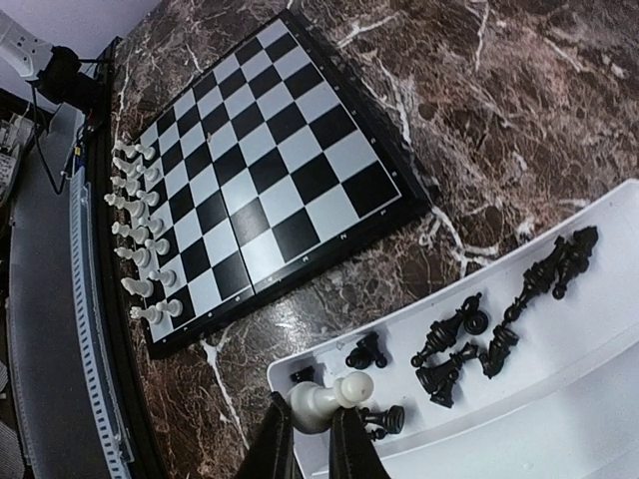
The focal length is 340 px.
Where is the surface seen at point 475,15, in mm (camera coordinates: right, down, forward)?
(148, -202, 237)

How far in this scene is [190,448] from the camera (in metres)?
0.269

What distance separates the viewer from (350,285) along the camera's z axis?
23.9cm

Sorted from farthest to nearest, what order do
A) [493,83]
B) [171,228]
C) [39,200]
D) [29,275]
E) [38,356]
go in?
[39,200] → [29,275] → [38,356] → [171,228] → [493,83]

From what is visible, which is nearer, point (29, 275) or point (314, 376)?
point (314, 376)

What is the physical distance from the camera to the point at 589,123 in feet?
0.592

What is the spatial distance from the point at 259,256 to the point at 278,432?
0.632 ft

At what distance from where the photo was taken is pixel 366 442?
68mm

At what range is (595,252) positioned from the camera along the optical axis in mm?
164

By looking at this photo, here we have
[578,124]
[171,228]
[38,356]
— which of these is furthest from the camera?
[38,356]

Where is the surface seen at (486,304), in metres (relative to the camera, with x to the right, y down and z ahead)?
(0.110, 0.040, 0.191)

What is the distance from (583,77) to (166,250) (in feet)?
1.287

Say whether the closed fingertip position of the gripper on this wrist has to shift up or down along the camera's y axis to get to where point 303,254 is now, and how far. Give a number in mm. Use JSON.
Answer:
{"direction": "up", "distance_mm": 42}

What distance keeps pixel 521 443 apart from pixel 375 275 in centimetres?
15.3

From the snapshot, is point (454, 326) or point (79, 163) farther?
point (79, 163)

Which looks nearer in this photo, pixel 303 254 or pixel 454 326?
pixel 454 326

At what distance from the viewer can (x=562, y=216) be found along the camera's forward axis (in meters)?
0.182

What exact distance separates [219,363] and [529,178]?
0.282m

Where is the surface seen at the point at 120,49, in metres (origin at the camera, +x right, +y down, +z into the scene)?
(-0.397, -0.399, 0.563)

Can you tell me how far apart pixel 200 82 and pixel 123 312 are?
0.280 m

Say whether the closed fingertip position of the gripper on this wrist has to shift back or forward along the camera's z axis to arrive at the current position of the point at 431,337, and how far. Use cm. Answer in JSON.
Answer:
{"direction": "forward", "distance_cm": 10.0}

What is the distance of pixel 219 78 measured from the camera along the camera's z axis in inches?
13.28

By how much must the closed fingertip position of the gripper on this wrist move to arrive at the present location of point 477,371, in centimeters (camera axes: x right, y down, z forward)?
(10.3, 2.9, 9.1)

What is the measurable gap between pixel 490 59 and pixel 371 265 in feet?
0.637

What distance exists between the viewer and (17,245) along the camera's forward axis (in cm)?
59.5

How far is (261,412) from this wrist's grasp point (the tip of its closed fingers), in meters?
0.180

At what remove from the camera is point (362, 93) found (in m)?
0.270
